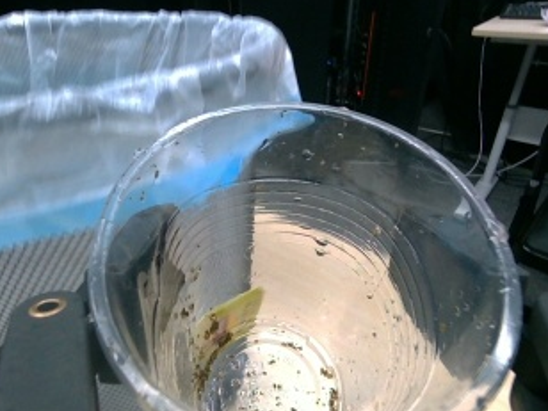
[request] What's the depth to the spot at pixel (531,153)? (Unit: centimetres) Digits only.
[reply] 169.8
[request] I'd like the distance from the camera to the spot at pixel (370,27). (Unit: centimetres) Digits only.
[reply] 191.2
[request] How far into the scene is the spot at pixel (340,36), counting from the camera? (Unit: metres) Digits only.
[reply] 1.928
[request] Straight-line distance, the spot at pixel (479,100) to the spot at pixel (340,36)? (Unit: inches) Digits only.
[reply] 28.0
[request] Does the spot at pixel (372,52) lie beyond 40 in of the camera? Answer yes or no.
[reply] yes
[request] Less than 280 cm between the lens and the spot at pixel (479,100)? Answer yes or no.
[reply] yes
